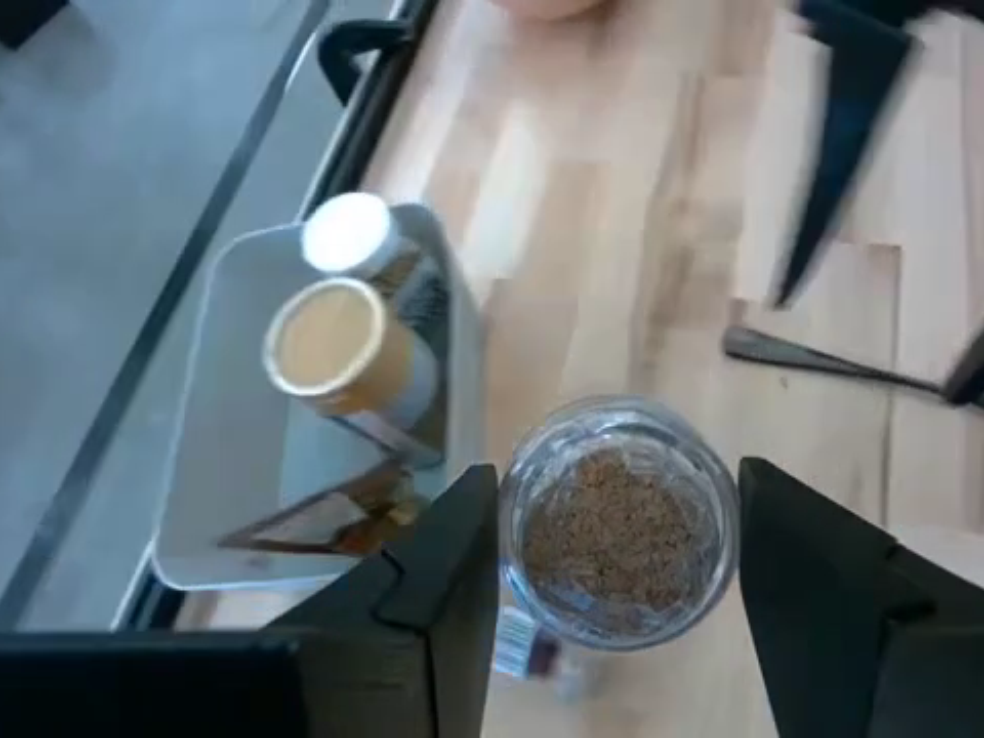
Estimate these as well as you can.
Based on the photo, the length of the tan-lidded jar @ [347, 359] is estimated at 8.1 centimeters.
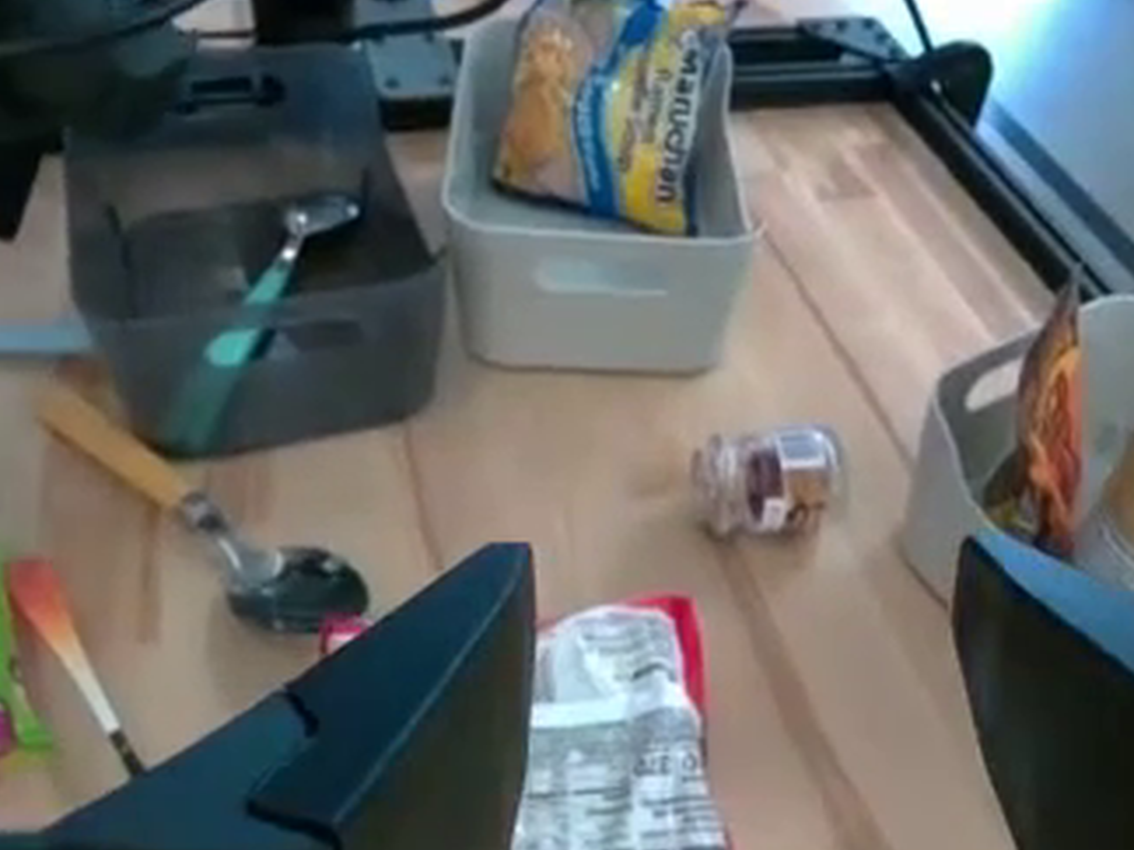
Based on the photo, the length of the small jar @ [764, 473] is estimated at 5.9 centimeters.
